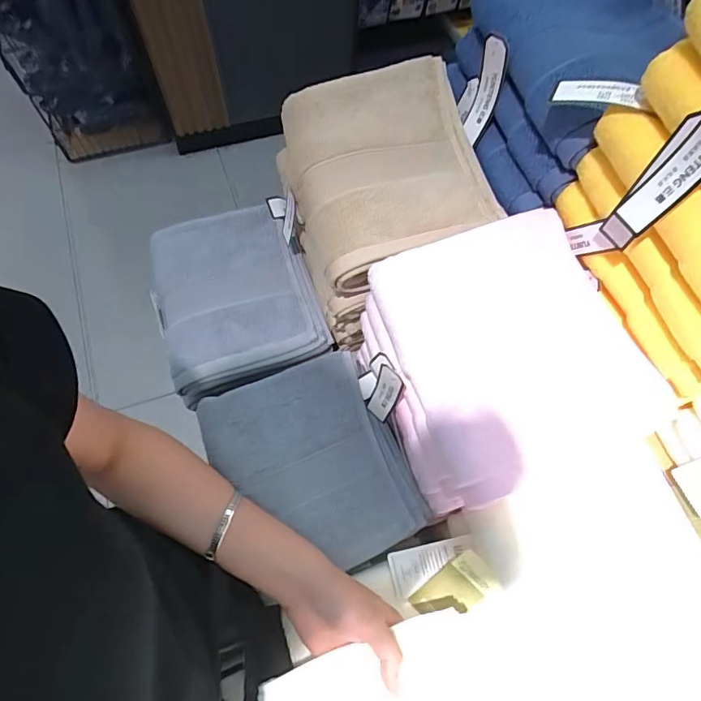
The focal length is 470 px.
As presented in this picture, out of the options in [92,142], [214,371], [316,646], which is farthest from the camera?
[92,142]

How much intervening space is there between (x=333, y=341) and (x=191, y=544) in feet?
0.822

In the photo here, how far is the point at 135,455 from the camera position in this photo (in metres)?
0.390

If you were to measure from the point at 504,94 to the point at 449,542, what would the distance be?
0.409m

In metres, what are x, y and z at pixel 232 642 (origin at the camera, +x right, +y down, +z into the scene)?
(-0.091, 0.225, 0.362)

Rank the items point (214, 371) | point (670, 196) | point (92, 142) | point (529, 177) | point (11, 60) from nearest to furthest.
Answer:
point (670, 196)
point (529, 177)
point (214, 371)
point (11, 60)
point (92, 142)

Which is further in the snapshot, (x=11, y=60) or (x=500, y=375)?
(x=11, y=60)

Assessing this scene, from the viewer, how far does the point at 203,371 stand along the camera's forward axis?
0.502m

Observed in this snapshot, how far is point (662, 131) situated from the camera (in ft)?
1.027

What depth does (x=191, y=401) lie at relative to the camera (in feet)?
1.773

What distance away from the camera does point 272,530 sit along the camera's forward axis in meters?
0.401

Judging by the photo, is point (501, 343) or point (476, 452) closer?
point (476, 452)

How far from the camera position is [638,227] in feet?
1.044

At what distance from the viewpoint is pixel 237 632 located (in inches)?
14.63

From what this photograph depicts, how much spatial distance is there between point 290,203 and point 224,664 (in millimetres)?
411

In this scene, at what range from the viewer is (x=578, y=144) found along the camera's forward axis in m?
0.369

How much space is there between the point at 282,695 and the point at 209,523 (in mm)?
151

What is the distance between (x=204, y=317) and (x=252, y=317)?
54 mm

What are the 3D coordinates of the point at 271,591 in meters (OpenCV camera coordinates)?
(-0.065, 0.198, 0.388)

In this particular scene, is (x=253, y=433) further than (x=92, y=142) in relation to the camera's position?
No

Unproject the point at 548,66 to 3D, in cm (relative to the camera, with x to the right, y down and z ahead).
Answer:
(15.8, -22.8, 37.8)

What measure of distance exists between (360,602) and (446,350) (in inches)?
9.09

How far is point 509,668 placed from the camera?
0.417 metres
